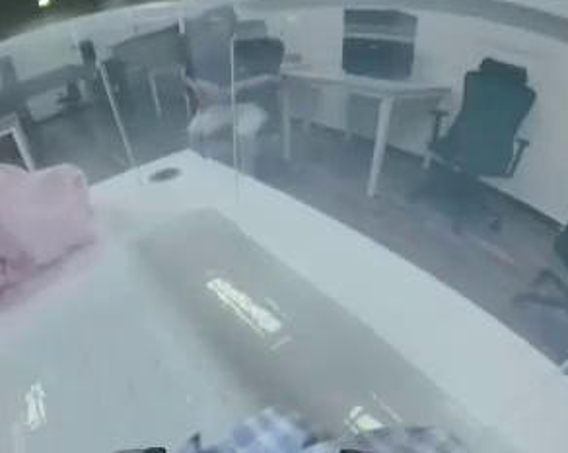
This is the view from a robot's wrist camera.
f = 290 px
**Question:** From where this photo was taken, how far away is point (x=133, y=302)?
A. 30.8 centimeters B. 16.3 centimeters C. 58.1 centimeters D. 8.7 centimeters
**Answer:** A

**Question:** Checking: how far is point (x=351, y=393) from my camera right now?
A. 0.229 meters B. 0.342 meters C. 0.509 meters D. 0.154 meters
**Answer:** A

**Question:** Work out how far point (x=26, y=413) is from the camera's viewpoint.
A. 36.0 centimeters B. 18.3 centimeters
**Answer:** B

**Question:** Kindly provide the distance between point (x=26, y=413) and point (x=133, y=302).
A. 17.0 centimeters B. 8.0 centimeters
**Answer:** A

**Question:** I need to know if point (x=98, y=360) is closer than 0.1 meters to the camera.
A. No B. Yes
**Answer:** A

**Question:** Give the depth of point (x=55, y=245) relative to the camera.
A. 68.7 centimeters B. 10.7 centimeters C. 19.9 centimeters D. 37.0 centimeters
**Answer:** D

